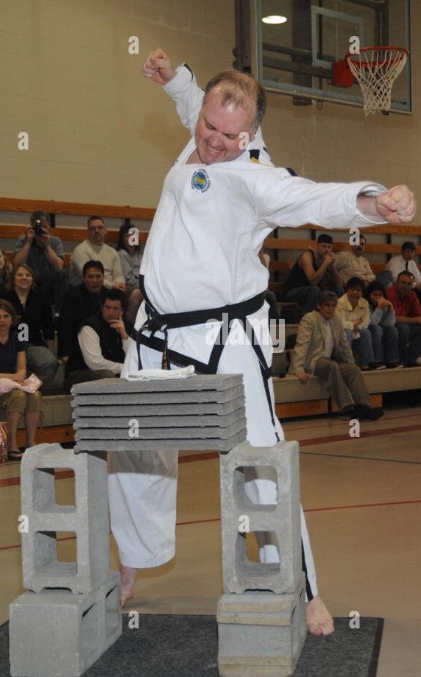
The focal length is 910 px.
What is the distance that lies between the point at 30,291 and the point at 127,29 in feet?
11.6

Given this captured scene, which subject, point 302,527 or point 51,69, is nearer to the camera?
point 302,527

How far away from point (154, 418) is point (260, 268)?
62 cm

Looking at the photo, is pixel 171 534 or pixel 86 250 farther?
pixel 86 250

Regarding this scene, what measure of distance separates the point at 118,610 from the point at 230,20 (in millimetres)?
8832

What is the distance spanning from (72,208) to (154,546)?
6.47 metres

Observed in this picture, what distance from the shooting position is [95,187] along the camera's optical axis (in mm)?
9198

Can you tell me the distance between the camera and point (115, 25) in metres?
9.40

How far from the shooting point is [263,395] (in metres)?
2.75

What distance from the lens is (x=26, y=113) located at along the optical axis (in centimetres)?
872

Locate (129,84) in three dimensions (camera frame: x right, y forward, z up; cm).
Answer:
(-83, 947, 261)

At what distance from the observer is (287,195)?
2.38 metres

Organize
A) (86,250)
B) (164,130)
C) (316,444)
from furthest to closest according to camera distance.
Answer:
(164,130)
(86,250)
(316,444)

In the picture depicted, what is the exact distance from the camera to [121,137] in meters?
9.40

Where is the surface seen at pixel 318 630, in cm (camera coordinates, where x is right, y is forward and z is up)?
(32, 264, -86)

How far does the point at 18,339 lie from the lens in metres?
6.98

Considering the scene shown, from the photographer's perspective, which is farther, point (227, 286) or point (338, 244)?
point (338, 244)

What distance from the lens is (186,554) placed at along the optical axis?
12.1 feet

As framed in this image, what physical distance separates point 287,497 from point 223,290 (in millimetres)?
637

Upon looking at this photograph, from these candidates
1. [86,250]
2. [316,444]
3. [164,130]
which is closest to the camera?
[316,444]

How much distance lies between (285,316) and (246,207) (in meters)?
6.81

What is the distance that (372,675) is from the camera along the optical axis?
2286mm

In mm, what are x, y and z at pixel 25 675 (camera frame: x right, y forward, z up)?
(-491, 2403, -894)
